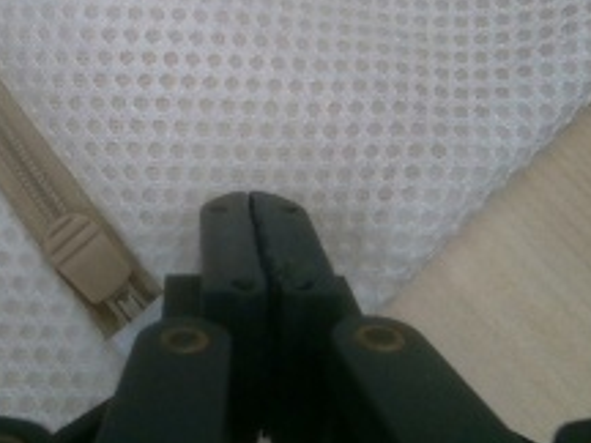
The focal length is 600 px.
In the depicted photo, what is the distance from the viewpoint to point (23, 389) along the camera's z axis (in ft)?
0.301

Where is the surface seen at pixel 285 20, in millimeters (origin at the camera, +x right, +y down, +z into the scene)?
(-2, -35, 103)

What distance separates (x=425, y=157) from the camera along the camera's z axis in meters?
0.102

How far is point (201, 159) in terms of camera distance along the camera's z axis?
101 millimetres

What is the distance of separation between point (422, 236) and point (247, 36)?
0.044 metres

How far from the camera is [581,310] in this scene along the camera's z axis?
122 mm

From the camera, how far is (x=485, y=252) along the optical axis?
12.1 centimetres

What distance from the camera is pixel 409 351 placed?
69 mm

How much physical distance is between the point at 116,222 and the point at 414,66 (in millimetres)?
57

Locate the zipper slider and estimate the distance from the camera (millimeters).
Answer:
(83, 252), 94 millimeters

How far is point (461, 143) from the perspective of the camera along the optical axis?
103 mm

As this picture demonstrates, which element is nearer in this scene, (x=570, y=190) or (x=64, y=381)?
(x=64, y=381)

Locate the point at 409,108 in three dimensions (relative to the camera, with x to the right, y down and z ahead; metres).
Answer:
(0.018, -0.019, 0.103)

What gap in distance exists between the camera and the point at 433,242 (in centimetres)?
10.3

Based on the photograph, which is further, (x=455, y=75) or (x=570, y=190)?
(x=570, y=190)

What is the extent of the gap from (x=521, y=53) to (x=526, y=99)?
0.013 m

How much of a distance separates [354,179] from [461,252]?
30mm

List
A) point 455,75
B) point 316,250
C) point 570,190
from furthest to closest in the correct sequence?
point 570,190
point 455,75
point 316,250
